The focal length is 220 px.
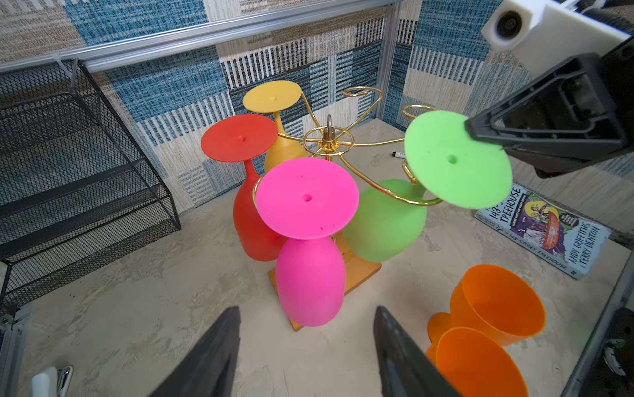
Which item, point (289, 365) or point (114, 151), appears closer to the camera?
point (289, 365)

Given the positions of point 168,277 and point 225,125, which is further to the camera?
point 168,277

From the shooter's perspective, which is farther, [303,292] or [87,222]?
[87,222]

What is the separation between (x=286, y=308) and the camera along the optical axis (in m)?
0.252

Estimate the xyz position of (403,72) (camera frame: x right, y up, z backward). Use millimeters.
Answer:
(346, 389, -775)

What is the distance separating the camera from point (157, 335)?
16.77 inches

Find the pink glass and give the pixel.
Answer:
(307, 199)

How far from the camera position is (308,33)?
0.602 meters

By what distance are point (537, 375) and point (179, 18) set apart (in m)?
0.845

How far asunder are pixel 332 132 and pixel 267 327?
14.30 inches

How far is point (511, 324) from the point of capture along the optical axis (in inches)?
11.56

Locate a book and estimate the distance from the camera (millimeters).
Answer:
(545, 230), 485 millimeters

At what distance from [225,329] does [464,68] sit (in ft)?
2.660

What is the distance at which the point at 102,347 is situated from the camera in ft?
1.377

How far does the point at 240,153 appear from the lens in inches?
7.98

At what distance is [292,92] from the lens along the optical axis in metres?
0.285

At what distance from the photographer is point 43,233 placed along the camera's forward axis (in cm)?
44.8

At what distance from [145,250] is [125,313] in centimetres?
14.2

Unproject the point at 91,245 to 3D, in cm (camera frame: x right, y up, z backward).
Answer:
(-49.9, -11.9, -52.1)
